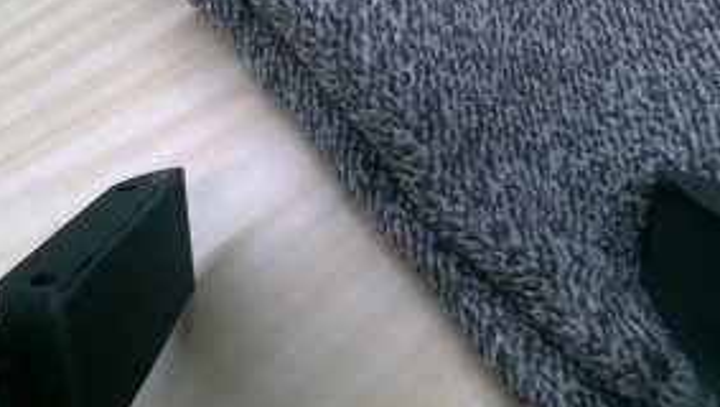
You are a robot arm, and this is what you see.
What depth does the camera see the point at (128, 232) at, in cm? about 7.2 cm
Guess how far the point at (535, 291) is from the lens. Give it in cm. about 8.4 cm
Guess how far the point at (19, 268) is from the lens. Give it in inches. about 2.5 in
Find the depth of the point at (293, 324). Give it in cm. about 10.2 cm
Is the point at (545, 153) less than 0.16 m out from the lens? yes
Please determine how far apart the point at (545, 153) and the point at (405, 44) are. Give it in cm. about 3.0 cm
